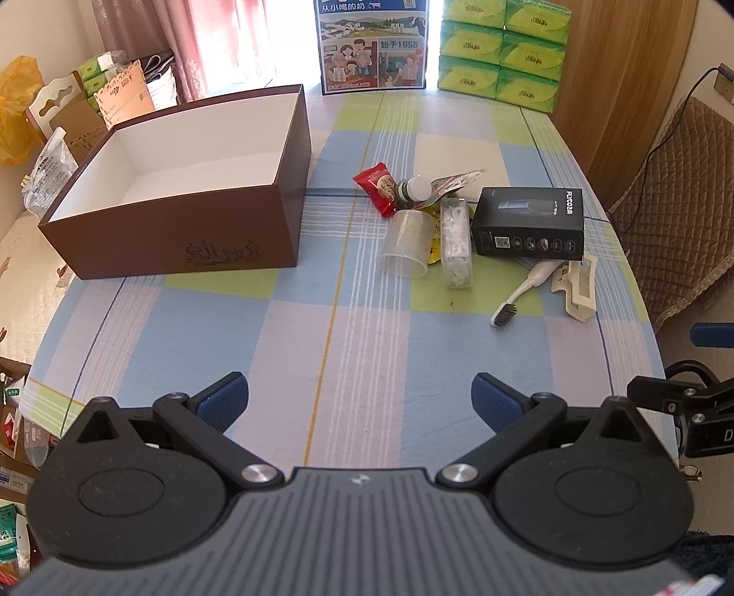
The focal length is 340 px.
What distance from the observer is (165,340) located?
321mm

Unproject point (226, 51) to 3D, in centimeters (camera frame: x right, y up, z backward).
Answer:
(-66.3, 117.8, -128.1)

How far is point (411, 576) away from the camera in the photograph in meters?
0.04

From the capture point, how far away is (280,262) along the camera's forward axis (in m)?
0.36

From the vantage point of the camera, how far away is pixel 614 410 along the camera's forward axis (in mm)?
71

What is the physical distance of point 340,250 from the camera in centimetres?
38.6

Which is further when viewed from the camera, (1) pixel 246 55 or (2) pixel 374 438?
(1) pixel 246 55

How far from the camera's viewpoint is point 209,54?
4.149ft

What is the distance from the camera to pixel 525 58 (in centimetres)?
50.8

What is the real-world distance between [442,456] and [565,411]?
203mm

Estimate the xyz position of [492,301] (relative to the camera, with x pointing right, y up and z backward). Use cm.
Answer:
(13.8, -1.2, -33.9)

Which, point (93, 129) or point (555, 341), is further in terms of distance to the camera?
point (93, 129)

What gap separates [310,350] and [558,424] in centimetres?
25.9

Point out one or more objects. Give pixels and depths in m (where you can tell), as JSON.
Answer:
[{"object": "open box", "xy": [192, 193]}, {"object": "red snack packet", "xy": [378, 188], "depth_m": 0.406}, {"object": "tipped plastic cup", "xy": [406, 245], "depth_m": 0.357}, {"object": "checked tablecloth", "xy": [320, 366], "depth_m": 0.305}]

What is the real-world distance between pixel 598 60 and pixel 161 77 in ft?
5.41

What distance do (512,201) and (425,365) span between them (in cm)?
20.8

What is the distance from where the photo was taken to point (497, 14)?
1.505 feet

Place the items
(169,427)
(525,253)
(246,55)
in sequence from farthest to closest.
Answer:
1. (246,55)
2. (525,253)
3. (169,427)
